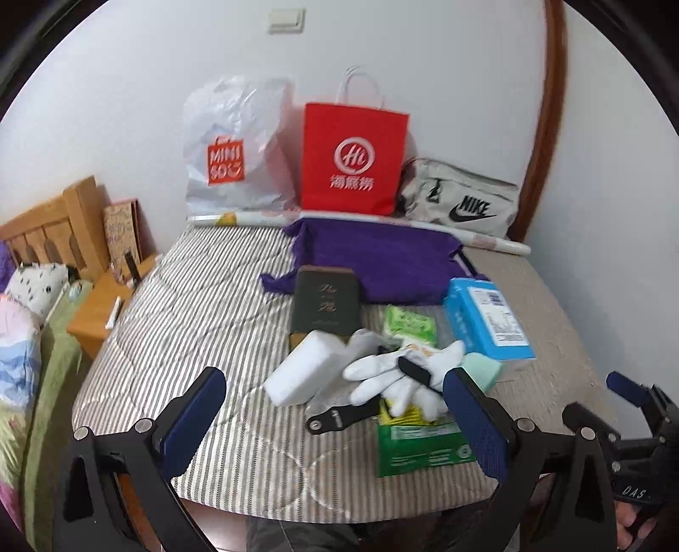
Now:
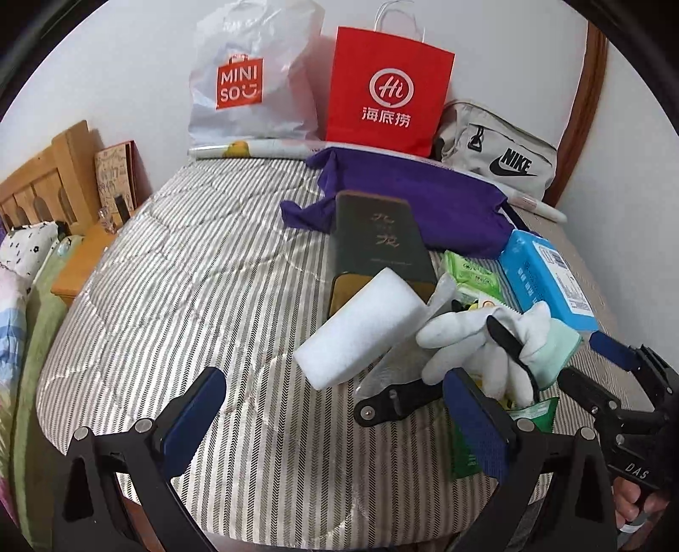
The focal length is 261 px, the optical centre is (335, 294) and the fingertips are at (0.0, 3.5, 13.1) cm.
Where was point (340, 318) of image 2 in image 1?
[287, 362]
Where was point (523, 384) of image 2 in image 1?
[431, 407]
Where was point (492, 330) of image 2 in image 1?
[403, 366]
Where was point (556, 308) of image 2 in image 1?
[480, 343]
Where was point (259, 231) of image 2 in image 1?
[245, 296]
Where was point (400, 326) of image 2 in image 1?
[325, 367]
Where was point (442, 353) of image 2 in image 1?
[364, 383]
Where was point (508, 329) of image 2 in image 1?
[419, 365]
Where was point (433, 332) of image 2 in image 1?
[353, 370]
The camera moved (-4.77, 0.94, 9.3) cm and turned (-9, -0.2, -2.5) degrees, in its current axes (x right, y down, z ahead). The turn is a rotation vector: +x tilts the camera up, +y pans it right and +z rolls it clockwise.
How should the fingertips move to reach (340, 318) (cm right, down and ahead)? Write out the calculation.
Match in image 1: (287, 362)
Lens distortion: small
Corrected for the turn = (287, 362) rotated by (9, 0.2, 2.5) degrees = (287, 318)
Disparity in x = 287 − 340 = -53 px
Pixels from centre = 287 − 335 = -48 px
Depth = (focal length × move right − pixels from centre × move ahead) / disparity = (261 × (-4.77) − (-48) × 9.3) / (-53) = (-1244.97 − (-446.4)) / (-53) = -798.57 / (-53) = 15.1 cm
Right of the camera = (x − centre x) × depth / focal length = (340 − 335) × 15.1 / 261 = 0.3 cm
Down from the camera = (y − centre y) × depth / focal length = (318 − 294) × 15.1 / 261 = 1.4 cm
From the fingertips = (right, down, depth) − fingertips = (0.3, 1.4, 15.1) − (0.0, 3.5, 13.1) = (0.3, -2.1, 2.0) cm
Would closing now pinch that exact spot? no
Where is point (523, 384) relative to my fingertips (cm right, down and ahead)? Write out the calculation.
Match in image 1: (431, 407)
Lens distortion: too large to triangulate
Estimated depth ≈ 15.2 cm
Right of the camera ≈ 14.4 cm
Down from the camera ≈ 6.8 cm
From the fingertips = (right, down, depth) − fingertips = (14.4, 6.8, 15.2) − (0.0, 3.5, 13.1) = (14.4, 3.3, 2.1) cm
Would closing now pinch that exact spot? no
